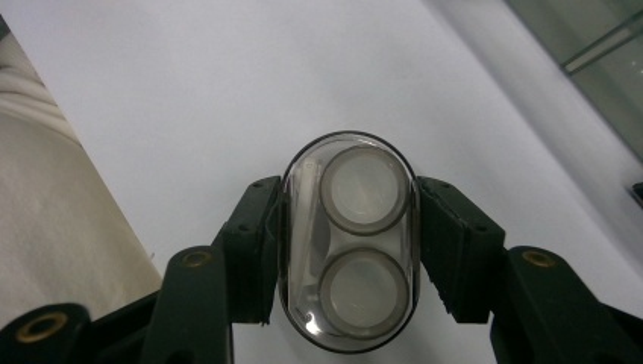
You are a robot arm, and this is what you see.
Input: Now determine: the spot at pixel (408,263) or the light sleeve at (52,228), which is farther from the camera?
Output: The more distant is the light sleeve at (52,228).
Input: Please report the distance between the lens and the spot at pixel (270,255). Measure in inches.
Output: The camera is 3.1 inches from the spot at pixel (270,255).
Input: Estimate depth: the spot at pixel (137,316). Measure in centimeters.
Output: The camera is 6.3 centimeters from the spot at pixel (137,316).
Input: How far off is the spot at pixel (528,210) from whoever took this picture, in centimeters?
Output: Maybe 11.8 centimeters.
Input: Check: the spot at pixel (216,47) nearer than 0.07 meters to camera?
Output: No.
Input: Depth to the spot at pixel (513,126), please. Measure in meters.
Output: Maybe 0.122 meters.
